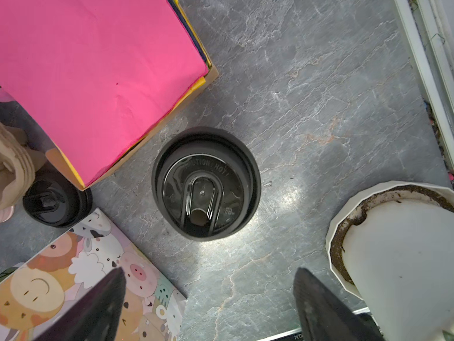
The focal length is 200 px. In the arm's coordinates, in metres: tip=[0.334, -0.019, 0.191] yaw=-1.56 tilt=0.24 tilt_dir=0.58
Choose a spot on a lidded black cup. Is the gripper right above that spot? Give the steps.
Lidded black cup: at (206, 182)
Spot straight below the gripper: (218, 219)
Gap right in the picture ~ -0.010 m
Gap up in the picture ~ 0.027 m
Picture right, in the arm's axes = (cos(yaw), sin(yaw)) = (cos(-1.56), sin(-1.56)) = (0.011, -1.000)
Picture up, in the arm's axes = (-sin(yaw), cos(yaw)) = (1.000, 0.011)
Move = gap right * picture right + gap up * picture up = -0.010 * (0.011, -1.000) + 0.027 * (1.000, 0.011) = (0.027, 0.010) m
Target = tip + move = (0.334, -0.019) + (0.027, 0.010) = (0.361, -0.009) m
Length of the move = sqrt(0.027**2 + 0.010**2) = 0.029 m
Lined up (within 0.02 m)? 0.029 >= 0.02, so no
